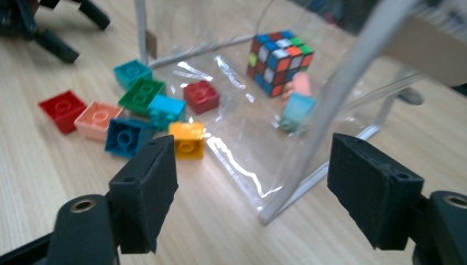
> What's the actual width across the colourful puzzle cube seen at (281, 54)?
7.5cm.
> How far does the camera sit from the colourful puzzle cube seen at (281, 54)?
27.2cm.
